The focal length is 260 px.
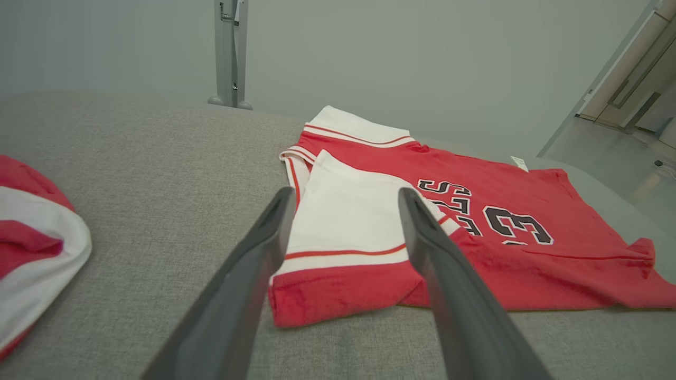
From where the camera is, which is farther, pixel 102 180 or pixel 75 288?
pixel 102 180

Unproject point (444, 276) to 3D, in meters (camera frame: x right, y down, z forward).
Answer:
(0.031, 0.027, 0.075)

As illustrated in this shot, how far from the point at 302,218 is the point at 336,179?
0.059 meters

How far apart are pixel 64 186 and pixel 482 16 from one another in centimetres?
75.4

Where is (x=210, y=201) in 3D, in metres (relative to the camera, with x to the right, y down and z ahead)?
(-0.103, 0.015, 0.207)

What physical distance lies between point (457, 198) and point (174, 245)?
0.890 feet

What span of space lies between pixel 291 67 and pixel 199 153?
42.6cm

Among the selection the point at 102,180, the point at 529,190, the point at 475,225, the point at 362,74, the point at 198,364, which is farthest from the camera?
the point at 362,74

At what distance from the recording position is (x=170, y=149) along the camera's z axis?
0.244 metres

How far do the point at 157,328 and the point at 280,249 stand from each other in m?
0.108

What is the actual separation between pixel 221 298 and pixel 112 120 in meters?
0.293

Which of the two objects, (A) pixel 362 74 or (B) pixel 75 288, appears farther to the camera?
(A) pixel 362 74

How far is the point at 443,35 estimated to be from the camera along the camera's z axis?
22.98 inches

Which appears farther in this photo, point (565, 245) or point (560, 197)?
point (560, 197)

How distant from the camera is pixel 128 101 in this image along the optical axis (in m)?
0.287

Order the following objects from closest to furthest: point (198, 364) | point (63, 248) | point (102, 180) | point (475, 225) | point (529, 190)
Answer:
point (198, 364), point (63, 248), point (102, 180), point (475, 225), point (529, 190)

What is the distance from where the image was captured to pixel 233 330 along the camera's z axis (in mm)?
63

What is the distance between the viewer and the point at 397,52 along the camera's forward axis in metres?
0.599

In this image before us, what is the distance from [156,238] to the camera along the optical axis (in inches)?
6.78

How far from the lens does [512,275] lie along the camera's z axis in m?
0.207

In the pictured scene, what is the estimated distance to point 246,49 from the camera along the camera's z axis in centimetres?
56.6

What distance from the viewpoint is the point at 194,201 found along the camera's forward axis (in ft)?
0.667

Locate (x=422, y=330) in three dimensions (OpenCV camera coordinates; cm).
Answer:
(5.7, 9.9, 17.1)
